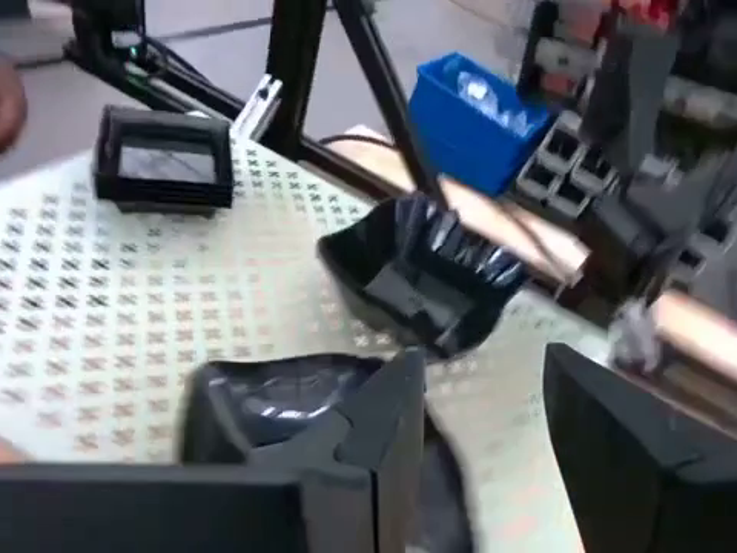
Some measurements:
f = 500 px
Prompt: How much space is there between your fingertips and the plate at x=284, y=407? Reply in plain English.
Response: Right now, the plate at x=284, y=407 is 7.9 centimetres from the gripper tips.

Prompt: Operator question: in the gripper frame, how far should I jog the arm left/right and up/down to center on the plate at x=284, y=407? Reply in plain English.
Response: The alignment correction needed for the plate at x=284, y=407 in gripper coordinates is 5.8 centimetres left and 3.9 centimetres down.

